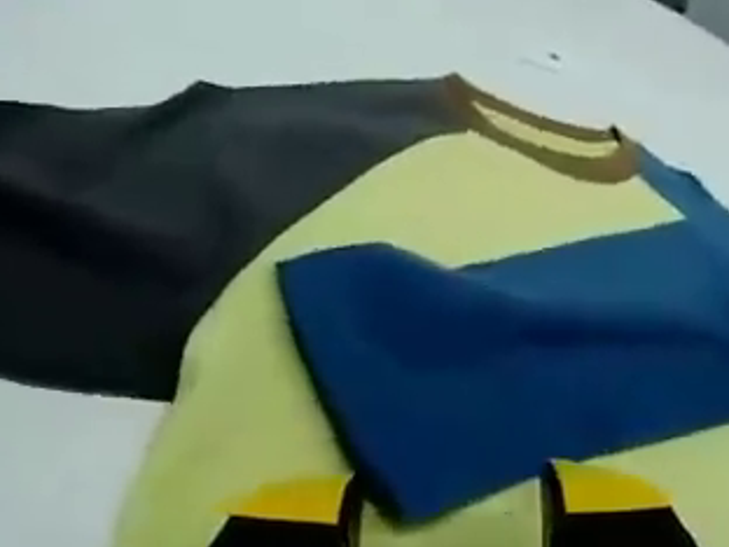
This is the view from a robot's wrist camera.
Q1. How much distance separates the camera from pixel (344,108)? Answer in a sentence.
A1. The camera is 233 millimeters from pixel (344,108).

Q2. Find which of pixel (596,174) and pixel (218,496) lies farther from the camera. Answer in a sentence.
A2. My answer is pixel (596,174).

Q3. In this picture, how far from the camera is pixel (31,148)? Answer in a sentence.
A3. I'd say 162 millimeters.

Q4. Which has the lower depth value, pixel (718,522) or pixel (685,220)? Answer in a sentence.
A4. Pretty sure it's pixel (718,522).

